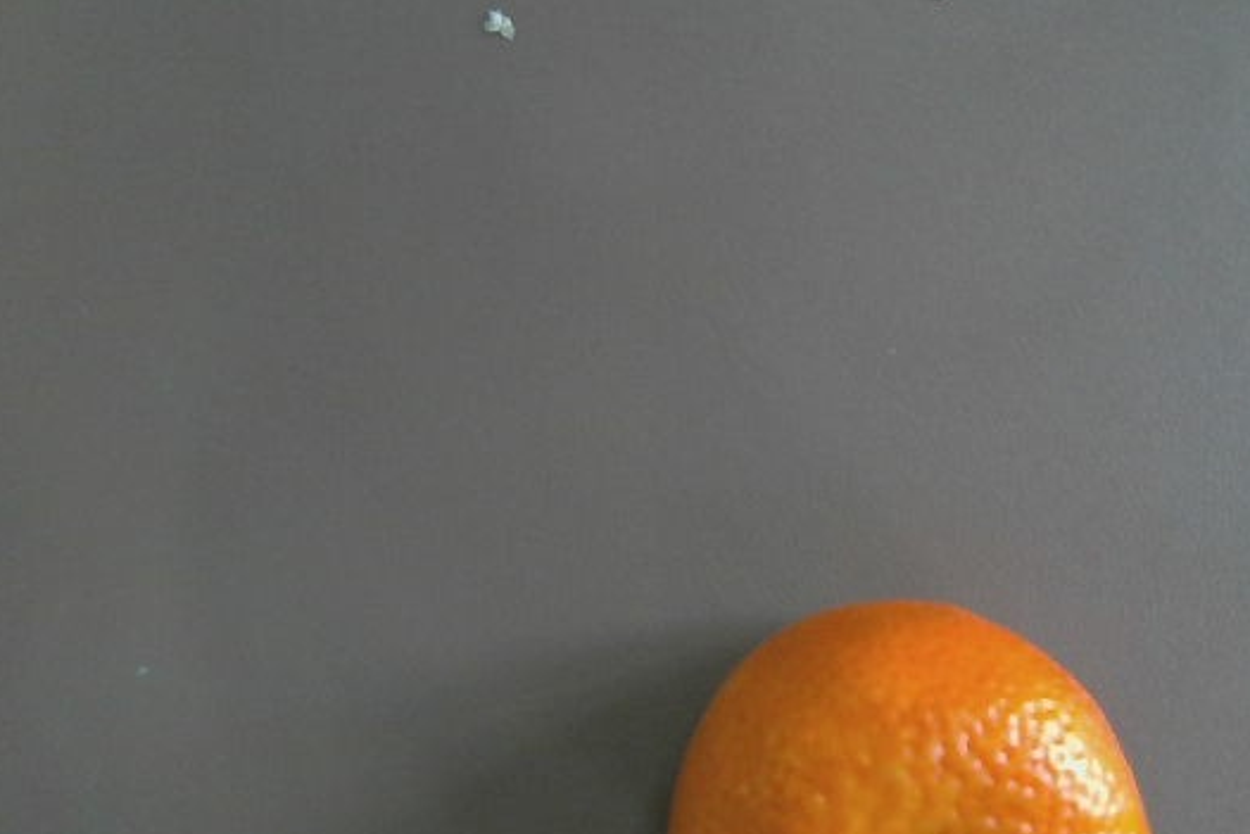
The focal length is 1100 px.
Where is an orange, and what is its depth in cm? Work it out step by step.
Pixel: (904, 787)
Edges: (678, 782), (1134, 782)
Size in pixels = 1134 - 678 = 456 px
True size ≈ 6.5 cm
Distance from the camera = focal length * true size / size in pixels = 1100 * 6.5 / 456 = 15.7 cm
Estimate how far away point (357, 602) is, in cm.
20.0
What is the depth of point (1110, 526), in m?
0.20
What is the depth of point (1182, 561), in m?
0.20
